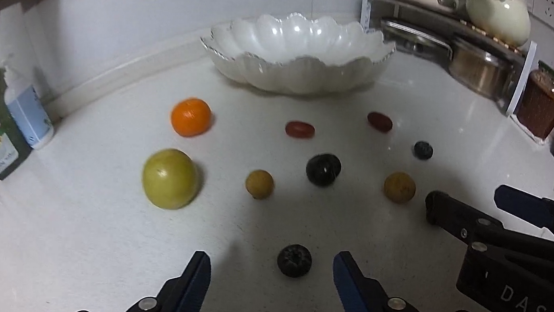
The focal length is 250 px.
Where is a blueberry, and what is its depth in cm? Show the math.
Pixel: (294, 259)
Endpoints: (277, 265), (311, 256)
Apparent size = sqrt((311 - 277)**2 + (265 - 256)**2) = 35 px
Real size ~ 2.2 cm
Depth = focal length * real size / apparent size = 250 * 2.2 / 35 = 15.7 cm
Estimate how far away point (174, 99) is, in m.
0.325
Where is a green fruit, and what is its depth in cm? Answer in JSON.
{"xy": [169, 178], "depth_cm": 17.4}
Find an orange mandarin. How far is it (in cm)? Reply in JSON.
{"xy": [190, 116], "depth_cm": 24.1}
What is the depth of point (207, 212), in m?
0.194
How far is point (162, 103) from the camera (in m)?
0.321
